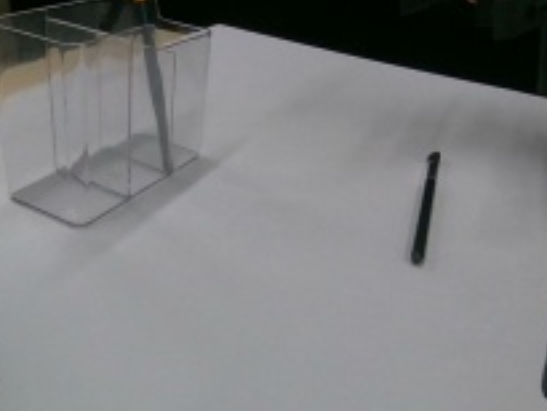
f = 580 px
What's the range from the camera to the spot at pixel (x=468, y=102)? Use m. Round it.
About 0.58 m from the camera.
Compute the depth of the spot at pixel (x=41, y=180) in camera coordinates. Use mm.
Approximately 308 mm.
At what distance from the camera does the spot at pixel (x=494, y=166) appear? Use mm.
I'd estimate 456 mm.
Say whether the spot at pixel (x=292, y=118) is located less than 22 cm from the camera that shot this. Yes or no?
no
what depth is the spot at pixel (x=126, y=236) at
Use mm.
I'd say 310 mm.
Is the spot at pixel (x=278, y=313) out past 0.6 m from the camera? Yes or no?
no
